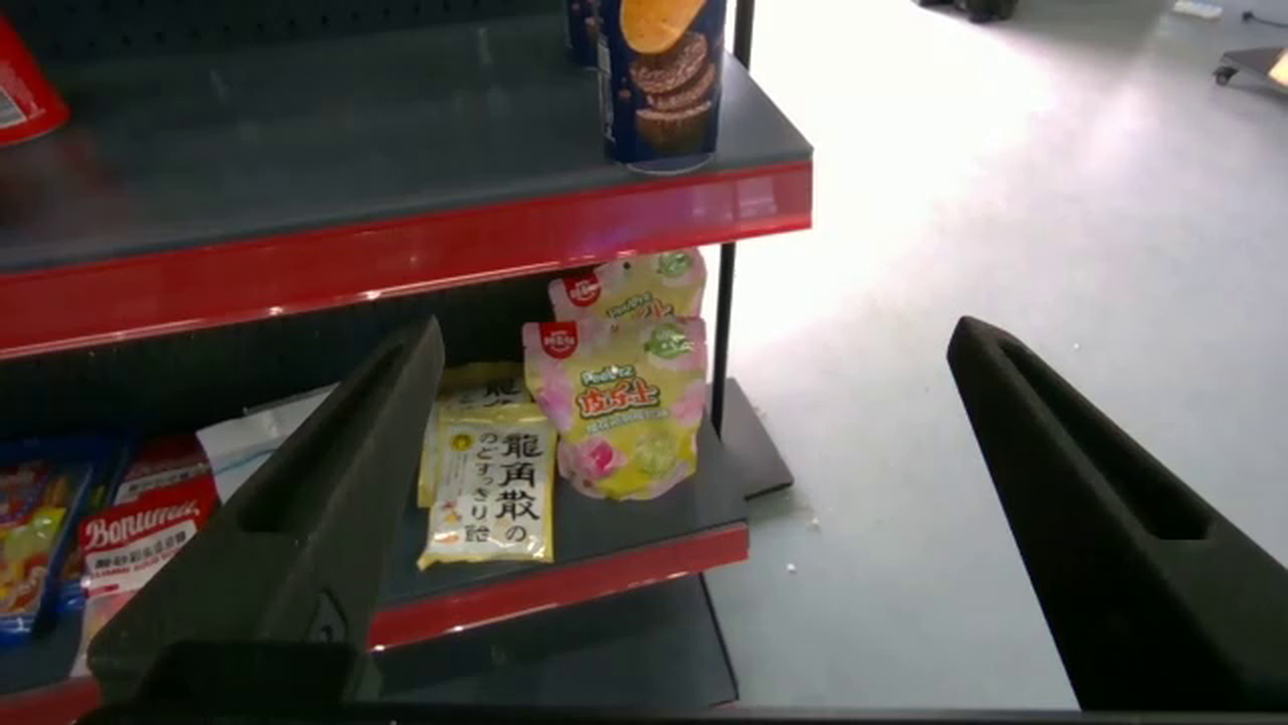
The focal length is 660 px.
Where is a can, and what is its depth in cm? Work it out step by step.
Position in the image: (659, 33)
Edge pixels: (600, 86), (719, 86)
Apparent size = 719 - 600 = 119 px
True size: about 6.1 cm
Depth = focal length * true size / apparent size = 660 * 6.1 / 119 = 33.8 cm
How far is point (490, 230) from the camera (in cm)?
34.9
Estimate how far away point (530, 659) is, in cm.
99.4
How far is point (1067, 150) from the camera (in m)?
2.313
